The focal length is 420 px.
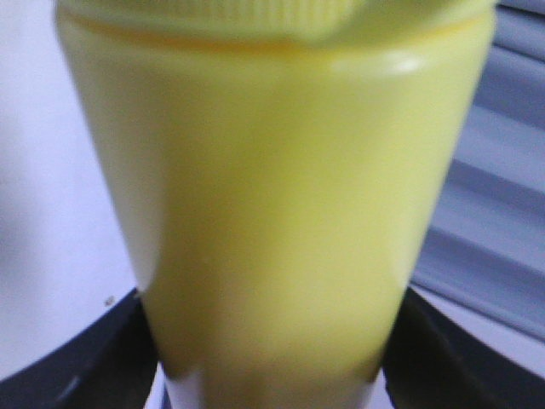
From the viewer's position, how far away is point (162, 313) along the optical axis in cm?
8.2

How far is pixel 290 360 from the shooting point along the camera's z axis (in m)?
0.078

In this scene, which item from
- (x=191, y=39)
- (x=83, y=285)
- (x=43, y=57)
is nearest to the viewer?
(x=191, y=39)

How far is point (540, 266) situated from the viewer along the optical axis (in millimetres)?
913

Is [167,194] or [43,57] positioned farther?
[43,57]

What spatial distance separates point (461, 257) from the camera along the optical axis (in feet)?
3.145

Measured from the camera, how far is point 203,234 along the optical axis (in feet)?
0.212

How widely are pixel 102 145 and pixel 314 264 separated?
4.0 cm

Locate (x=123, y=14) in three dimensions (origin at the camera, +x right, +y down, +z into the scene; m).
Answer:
(-0.020, -0.025, 0.059)

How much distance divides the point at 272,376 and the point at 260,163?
4.5 centimetres

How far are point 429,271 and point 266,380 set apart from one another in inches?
38.90

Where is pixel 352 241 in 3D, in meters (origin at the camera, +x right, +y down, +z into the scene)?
(0.013, 0.008, 0.068)

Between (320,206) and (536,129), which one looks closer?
(320,206)

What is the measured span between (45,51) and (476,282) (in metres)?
0.986

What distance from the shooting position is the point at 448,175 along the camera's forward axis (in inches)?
36.27

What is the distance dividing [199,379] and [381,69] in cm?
6.7

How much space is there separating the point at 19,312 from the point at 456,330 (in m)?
0.248

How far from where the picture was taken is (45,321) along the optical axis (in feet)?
0.883

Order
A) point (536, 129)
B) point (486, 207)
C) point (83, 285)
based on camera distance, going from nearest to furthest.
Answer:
point (83, 285)
point (536, 129)
point (486, 207)

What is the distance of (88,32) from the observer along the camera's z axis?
6.0cm

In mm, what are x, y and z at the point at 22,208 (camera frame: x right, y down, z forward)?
(-131, 7, 223)

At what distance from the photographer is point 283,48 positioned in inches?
2.19

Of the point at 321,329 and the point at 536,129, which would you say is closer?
the point at 321,329
